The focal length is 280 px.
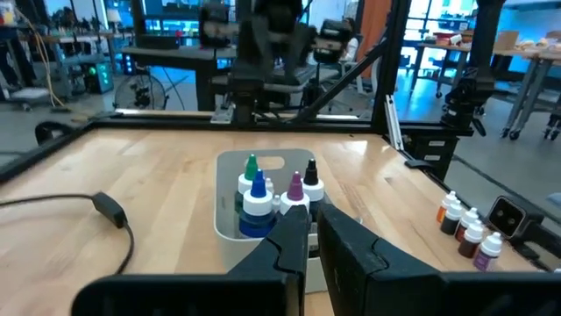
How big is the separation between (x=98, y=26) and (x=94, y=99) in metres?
1.131

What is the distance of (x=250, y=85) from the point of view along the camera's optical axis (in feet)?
2.276

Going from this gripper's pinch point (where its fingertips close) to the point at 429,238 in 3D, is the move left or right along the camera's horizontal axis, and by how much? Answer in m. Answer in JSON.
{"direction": "right", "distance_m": 0.188}

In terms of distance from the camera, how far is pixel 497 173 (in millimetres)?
2504

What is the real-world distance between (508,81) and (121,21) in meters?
5.746

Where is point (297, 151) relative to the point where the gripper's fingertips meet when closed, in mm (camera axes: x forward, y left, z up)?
(299, -11, 32)

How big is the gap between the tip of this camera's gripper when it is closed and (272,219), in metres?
0.157

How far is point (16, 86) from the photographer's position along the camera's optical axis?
3.314m

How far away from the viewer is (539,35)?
3.200 m

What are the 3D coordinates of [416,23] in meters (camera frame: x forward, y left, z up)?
(4.132, -1.968, 2.016)

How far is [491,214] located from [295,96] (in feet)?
2.257

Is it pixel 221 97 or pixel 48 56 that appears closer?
pixel 221 97

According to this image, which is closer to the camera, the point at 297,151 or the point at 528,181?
the point at 297,151

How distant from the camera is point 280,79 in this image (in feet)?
3.218

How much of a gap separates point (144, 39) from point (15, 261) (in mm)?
1033

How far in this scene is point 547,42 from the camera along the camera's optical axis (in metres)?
2.964

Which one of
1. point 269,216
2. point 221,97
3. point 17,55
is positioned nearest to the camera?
point 269,216

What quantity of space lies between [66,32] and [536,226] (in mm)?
4635

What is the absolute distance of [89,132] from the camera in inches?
25.96

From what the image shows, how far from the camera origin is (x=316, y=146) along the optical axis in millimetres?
667

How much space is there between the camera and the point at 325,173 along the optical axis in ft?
1.771

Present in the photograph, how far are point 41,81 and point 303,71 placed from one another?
3.884m

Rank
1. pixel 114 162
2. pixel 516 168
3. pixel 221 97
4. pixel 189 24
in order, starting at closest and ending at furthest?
1. pixel 114 162
2. pixel 221 97
3. pixel 189 24
4. pixel 516 168

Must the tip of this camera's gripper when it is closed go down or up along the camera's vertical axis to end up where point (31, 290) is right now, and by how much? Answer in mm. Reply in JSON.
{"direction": "down", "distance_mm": 108}

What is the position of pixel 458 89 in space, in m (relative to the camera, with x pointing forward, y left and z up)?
(0.765, -0.476, 0.192)

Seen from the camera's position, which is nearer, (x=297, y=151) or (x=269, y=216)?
(x=269, y=216)

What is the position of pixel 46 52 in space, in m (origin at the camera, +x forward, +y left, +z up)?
(3.220, 2.715, 1.243)
